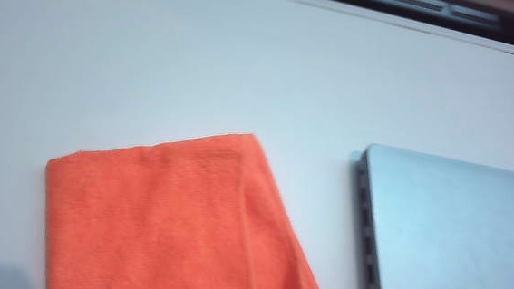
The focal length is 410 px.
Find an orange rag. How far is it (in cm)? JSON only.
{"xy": [170, 236], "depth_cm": 27.1}
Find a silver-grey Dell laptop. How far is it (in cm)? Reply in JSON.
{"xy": [441, 216], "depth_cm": 31.5}
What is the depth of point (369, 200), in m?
0.312
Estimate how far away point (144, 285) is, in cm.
25.4
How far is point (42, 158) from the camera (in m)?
0.293
